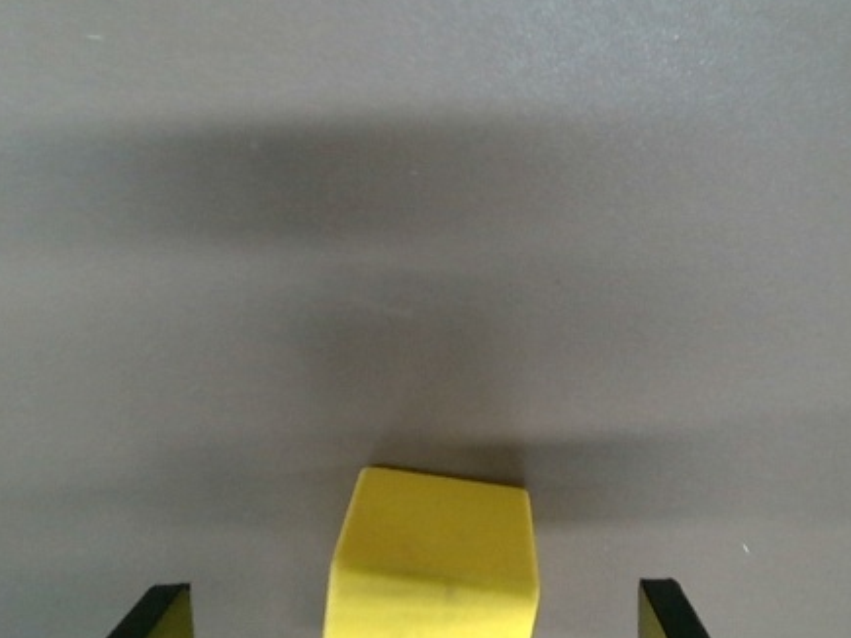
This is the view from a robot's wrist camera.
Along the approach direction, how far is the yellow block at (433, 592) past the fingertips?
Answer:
0.5 in
